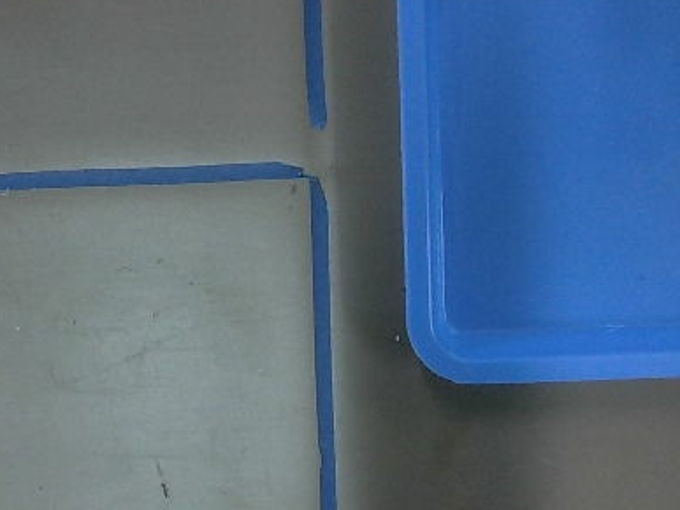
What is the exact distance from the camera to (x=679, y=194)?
48.3 centimetres

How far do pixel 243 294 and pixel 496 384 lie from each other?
16.2cm

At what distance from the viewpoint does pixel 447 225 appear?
1.584ft

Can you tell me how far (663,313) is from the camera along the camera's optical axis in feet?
1.608

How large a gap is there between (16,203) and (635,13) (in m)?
0.373

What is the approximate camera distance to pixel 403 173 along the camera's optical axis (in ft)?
1.472

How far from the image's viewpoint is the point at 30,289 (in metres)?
0.486

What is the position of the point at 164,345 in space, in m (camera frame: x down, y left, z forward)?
(0.055, 0.107, 0.491)

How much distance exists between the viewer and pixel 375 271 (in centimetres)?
48.7

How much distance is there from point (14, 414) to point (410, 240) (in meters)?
0.267

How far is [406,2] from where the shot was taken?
17.32 inches

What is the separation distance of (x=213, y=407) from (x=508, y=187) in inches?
8.67

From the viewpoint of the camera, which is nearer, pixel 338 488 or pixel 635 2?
pixel 635 2

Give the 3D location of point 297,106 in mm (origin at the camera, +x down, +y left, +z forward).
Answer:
(-86, 25, 477)

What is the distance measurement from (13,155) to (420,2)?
0.251m

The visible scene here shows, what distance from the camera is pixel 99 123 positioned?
477 millimetres

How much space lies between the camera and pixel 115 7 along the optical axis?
0.470 meters

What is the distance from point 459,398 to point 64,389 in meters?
0.243

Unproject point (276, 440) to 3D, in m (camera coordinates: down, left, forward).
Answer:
(0.115, 0.039, 0.498)
